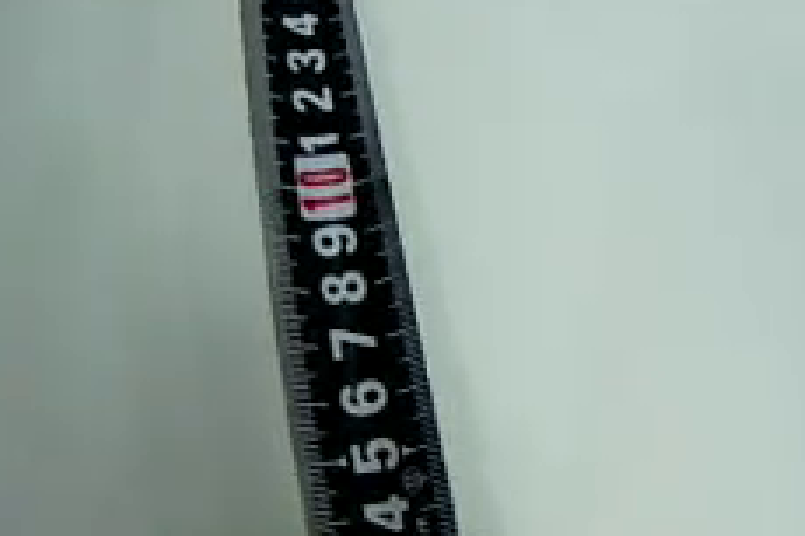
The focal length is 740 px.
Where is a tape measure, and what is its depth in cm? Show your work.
Location: (362, 408)
Endpoints: (275, 290), (405, 264)
Apparent span = sqrt((405 - 275)^2 + (290 - 264)^2) = 133 px
Physical span: about 2.3 cm
Depth = focal length * physical span / apparent span = 740 * 2.3 / 133 = 12.8 cm
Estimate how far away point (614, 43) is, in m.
0.152
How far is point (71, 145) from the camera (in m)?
0.152
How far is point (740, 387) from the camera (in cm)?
13.4
